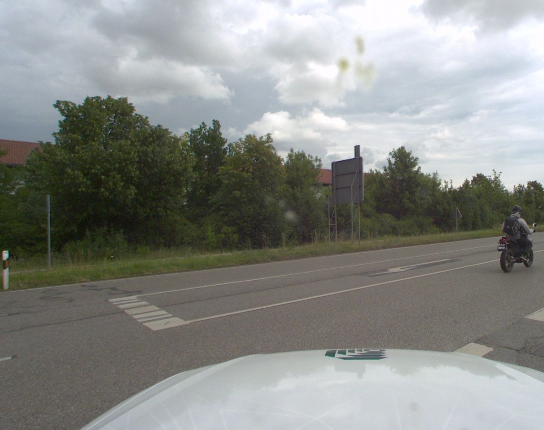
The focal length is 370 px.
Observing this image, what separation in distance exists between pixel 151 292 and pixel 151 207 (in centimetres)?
1284

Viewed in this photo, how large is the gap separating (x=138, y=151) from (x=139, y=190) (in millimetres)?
2229

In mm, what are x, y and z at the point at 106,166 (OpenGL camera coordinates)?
(-7350, 2263, -19082)

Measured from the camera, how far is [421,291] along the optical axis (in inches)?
274

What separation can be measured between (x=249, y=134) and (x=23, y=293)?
732 inches

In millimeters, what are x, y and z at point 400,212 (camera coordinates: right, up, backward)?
(12477, 205, -34050)

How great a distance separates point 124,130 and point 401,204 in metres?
22.2

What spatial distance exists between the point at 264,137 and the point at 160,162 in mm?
7233

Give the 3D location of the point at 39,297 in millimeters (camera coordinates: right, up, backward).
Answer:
(-5136, -1863, -9870)

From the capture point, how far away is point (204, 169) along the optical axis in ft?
99.2

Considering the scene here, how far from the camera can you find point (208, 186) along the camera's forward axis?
29.5 meters

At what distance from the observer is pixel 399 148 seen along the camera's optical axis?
33.2 m

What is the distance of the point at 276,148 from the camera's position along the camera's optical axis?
27.0 meters

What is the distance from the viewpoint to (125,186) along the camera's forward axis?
19.9 meters

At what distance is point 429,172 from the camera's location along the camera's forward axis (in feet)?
122

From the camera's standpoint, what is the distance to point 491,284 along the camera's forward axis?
23.7 ft

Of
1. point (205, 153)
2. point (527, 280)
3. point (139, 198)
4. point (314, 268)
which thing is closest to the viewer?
point (527, 280)

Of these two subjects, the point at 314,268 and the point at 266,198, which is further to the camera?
the point at 266,198

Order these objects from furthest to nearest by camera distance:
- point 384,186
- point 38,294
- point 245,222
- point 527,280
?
point 384,186, point 245,222, point 38,294, point 527,280

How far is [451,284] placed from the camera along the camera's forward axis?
7.40 m

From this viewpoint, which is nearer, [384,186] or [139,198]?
[139,198]

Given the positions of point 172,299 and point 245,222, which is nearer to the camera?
point 172,299

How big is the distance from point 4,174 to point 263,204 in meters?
15.0
